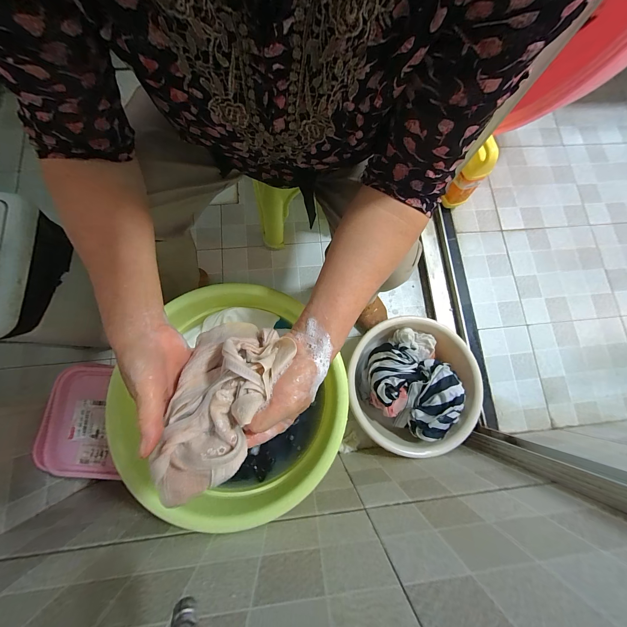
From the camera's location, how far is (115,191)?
284 millimetres

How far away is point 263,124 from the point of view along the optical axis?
0.858 feet

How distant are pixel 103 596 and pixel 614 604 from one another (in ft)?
1.603

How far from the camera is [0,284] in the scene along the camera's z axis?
408mm

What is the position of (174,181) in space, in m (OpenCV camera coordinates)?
(-0.204, -0.194, 0.390)

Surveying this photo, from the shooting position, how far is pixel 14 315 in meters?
0.417

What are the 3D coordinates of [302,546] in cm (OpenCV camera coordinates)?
(-1.4, 29.6, 33.7)

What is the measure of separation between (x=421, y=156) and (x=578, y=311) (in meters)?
0.882

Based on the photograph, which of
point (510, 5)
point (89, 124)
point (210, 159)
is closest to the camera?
point (510, 5)

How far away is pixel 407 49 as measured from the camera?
7.19 inches

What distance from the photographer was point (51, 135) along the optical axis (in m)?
0.247

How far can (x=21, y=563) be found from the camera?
0.355 meters

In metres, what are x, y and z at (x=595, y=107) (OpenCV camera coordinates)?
(1.012, -0.739, 0.951)

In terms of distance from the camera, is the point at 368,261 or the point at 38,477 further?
the point at 38,477

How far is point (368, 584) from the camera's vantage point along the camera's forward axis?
0.269 meters

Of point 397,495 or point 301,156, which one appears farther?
point 397,495

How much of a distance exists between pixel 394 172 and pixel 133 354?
313 mm

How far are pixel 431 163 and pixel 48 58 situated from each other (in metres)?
0.316

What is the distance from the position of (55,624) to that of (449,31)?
1.959ft

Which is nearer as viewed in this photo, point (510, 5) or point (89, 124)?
point (510, 5)

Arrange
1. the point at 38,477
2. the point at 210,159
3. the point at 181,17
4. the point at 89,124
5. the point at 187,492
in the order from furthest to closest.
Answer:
1. the point at 38,477
2. the point at 210,159
3. the point at 89,124
4. the point at 187,492
5. the point at 181,17

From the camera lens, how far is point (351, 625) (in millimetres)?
228

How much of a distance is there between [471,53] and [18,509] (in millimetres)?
855
